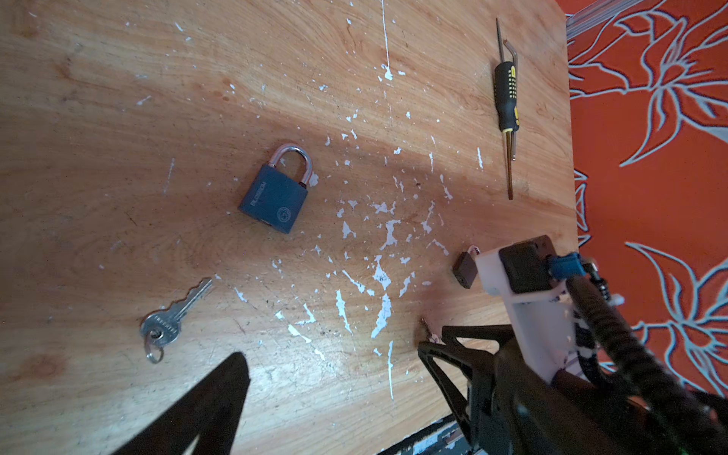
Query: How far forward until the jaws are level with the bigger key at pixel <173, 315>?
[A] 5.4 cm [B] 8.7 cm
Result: A
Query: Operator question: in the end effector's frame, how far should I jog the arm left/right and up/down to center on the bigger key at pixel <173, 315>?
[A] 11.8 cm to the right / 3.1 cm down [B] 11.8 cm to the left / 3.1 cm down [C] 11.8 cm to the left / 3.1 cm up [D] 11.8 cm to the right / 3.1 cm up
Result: B
